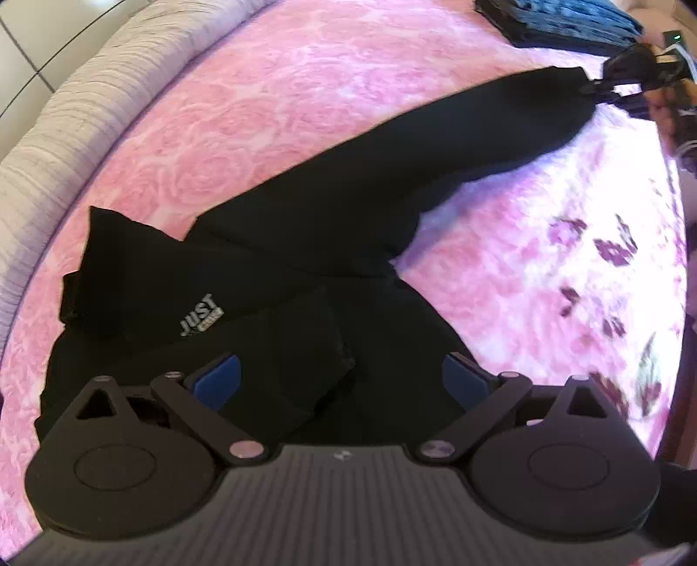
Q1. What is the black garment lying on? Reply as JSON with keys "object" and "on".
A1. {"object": "black garment", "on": "pink floral fabric"}

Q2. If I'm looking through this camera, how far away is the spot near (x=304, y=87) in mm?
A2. 422

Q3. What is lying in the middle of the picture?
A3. A black long-sleeved garment

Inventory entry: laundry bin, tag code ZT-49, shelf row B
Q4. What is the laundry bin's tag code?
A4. ZT-49

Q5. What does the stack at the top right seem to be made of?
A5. It seems to be made of denim.

